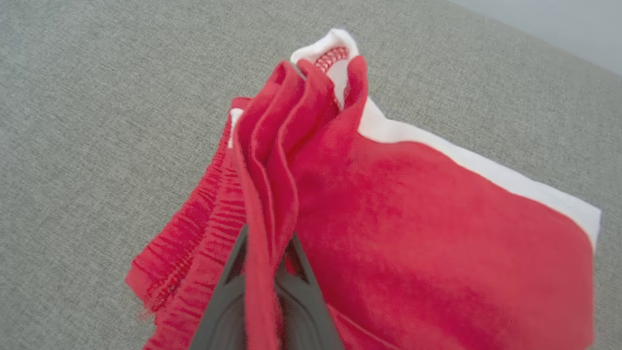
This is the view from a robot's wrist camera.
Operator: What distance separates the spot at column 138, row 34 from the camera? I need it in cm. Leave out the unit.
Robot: 20.0
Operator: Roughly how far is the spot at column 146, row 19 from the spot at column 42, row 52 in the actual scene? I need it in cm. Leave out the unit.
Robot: 6.3
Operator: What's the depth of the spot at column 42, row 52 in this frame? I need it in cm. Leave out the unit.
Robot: 18.9
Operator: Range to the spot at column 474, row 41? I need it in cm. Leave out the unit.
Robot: 22.6
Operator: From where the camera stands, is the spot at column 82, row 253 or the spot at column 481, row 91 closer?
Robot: spot at column 82, row 253
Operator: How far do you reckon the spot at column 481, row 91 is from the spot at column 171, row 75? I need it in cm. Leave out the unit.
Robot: 17.1
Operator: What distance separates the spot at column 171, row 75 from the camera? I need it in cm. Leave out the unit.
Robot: 18.7
